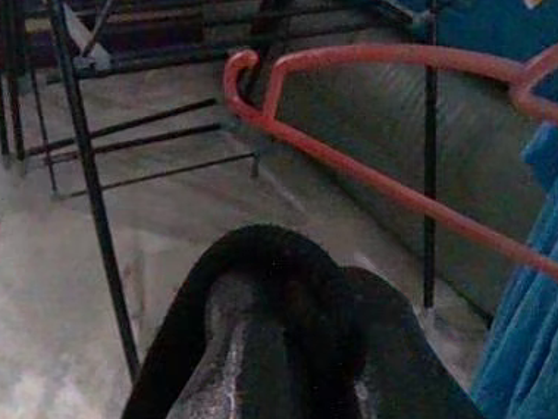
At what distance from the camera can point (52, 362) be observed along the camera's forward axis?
0.95 metres

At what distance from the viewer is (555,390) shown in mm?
488

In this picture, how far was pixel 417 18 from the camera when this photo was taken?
912 mm

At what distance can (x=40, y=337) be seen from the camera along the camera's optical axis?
983 mm

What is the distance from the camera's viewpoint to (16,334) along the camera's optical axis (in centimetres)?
98.4

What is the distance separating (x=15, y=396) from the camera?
891 mm

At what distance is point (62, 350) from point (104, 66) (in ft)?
1.67

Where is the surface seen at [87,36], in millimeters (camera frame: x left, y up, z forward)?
(229, 205, 720)

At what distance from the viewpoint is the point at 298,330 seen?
78mm

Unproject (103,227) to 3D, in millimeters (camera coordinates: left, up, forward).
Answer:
(214, -22, 722)

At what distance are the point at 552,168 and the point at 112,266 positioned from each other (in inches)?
20.39

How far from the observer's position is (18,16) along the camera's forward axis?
3.117 ft

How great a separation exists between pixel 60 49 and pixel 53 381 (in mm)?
525

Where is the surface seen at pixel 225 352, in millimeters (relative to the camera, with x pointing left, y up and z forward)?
(7, -17, 71)

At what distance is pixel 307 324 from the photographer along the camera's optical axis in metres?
0.08
